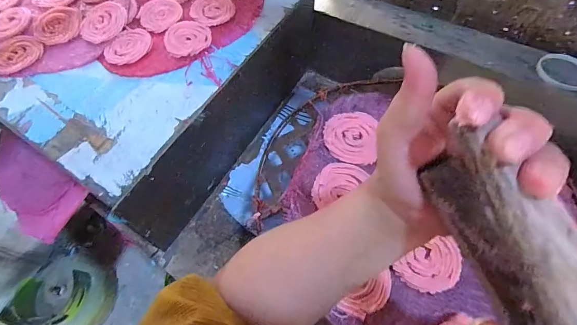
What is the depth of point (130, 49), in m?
0.562
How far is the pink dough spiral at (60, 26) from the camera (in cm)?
60.2
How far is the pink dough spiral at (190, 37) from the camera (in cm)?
56.6
